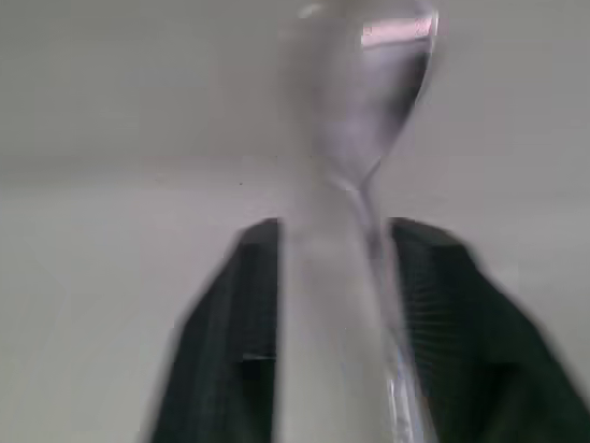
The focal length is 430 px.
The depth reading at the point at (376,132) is 4.1 inches.
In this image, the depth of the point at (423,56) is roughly 4.2 inches.
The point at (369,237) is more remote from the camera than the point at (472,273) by 1.0 inches.
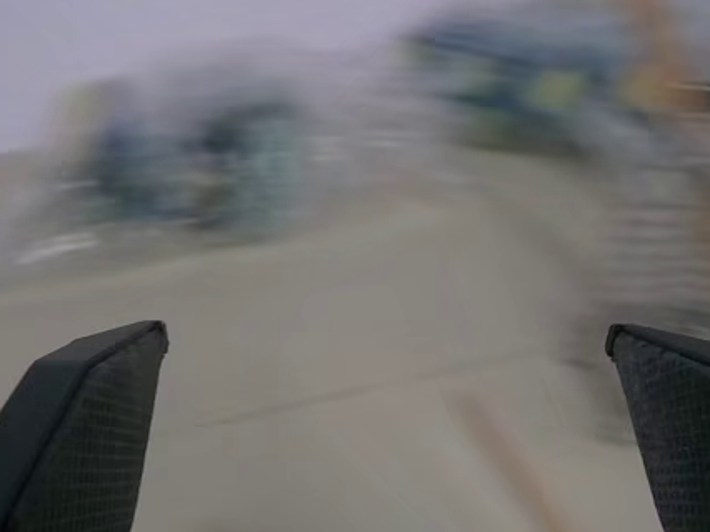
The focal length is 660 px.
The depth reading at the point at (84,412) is 2.7 inches.
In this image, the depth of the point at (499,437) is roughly 12.4 inches.
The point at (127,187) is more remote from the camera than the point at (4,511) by 16.4 inches.
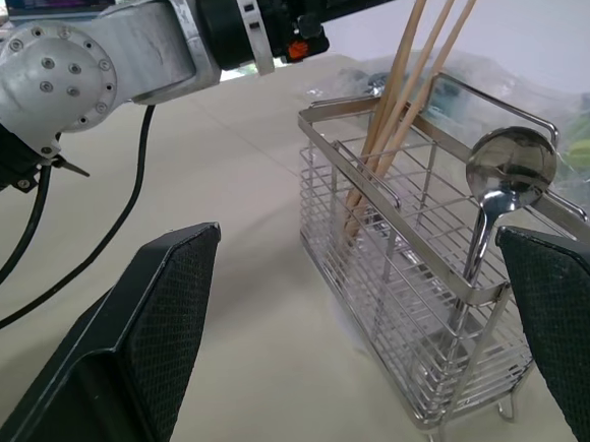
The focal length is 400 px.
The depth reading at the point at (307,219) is 15.0 inches.
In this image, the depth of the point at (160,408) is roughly 2.7 inches.
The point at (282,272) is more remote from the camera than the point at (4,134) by 6.3 inches.
